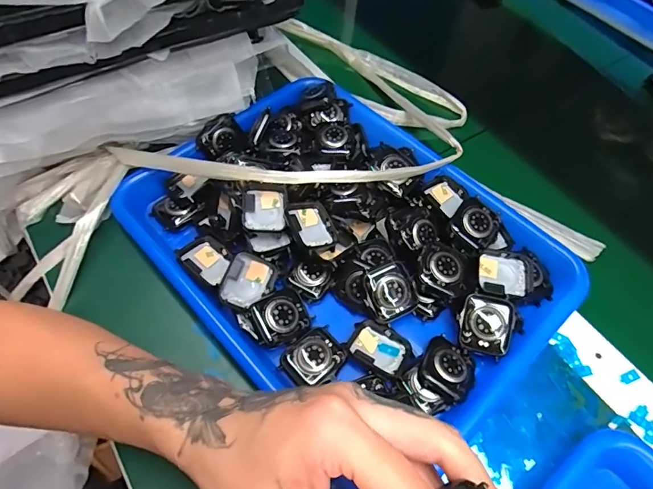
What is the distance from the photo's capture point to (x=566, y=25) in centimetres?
64.6

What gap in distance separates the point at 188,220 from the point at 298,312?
5.24 inches

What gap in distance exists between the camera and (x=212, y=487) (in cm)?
18.8

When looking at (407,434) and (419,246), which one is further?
(419,246)

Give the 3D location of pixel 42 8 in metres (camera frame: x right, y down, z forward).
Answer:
(-0.180, -0.150, 0.270)

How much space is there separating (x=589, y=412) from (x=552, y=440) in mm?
37

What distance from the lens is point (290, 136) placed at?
0.394 meters

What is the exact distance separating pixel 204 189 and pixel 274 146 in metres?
0.073

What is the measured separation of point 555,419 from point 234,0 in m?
0.393

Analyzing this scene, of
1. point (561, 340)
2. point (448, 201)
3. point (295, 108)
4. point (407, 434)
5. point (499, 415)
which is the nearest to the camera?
point (407, 434)

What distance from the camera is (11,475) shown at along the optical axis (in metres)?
0.732

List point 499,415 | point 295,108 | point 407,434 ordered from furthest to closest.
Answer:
1. point 295,108
2. point 499,415
3. point 407,434

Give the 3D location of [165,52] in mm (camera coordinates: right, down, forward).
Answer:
(-128, -152, 338)

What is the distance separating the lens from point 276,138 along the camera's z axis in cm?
39.0

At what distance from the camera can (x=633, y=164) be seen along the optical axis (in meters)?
0.764

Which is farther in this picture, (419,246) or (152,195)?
(152,195)

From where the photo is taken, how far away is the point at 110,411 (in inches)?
9.00

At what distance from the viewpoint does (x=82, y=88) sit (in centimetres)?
32.7

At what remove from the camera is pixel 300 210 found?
0.349 m

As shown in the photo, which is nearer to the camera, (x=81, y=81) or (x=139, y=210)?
(x=81, y=81)

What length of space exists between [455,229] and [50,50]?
1.047 ft

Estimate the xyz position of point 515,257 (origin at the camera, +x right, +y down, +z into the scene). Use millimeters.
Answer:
(148, 10, 335)

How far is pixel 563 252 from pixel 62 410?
0.361 m
